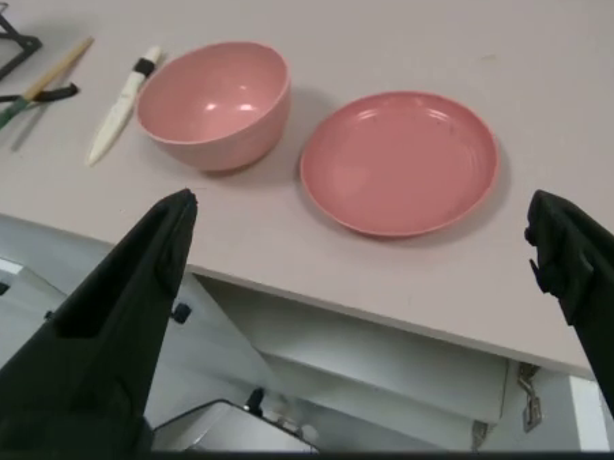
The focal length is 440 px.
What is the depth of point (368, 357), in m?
0.67
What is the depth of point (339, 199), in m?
0.39
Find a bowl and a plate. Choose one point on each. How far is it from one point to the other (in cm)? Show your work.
Bowl: pixel (211, 110), depth ≈ 46.8 cm
Plate: pixel (399, 155), depth ≈ 41.0 cm
Gap across the image ≈ 19.8 cm
Depth gap = 46.8 - 41.0 = 5.8 cm
Straight-line distance = sqrt(gap across the image^2 + depth gap^2) = sqrt(19.8^2 + 5.8^2) = 20.6 cm
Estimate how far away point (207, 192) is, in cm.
42.2
